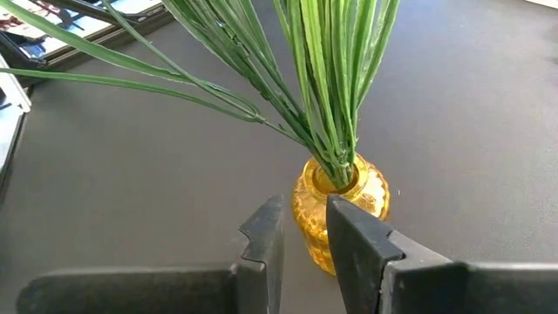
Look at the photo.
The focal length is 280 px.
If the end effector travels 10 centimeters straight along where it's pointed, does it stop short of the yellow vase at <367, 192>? No.
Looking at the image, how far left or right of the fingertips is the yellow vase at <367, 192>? Right by 35 millimeters.
